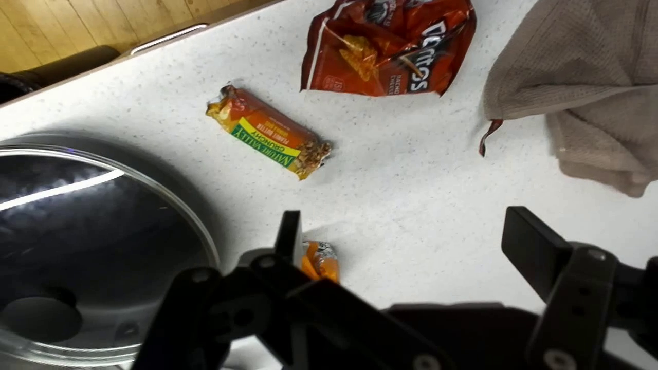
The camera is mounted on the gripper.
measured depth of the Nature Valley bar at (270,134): 0.357 meters
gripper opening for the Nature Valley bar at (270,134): 0.043 meters
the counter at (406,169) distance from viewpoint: 0.431 meters
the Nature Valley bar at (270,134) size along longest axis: 0.117 meters
